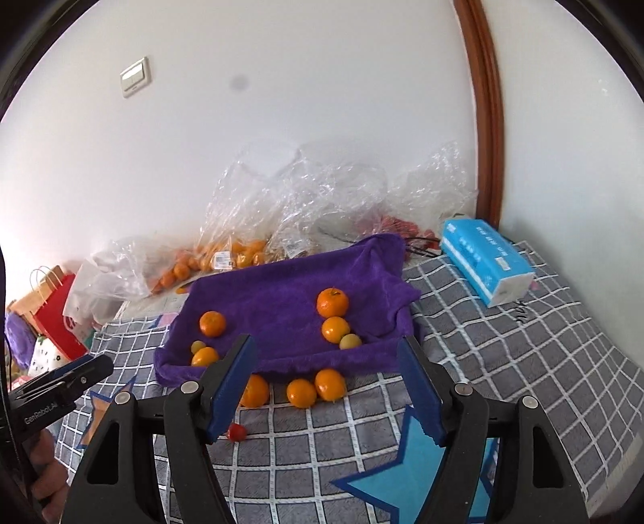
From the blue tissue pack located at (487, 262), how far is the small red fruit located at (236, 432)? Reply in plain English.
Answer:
About 0.365 meters, straight-line.
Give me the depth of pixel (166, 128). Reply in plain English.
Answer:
I'd say 0.401 meters.
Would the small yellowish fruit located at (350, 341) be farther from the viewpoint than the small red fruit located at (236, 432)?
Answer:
Yes
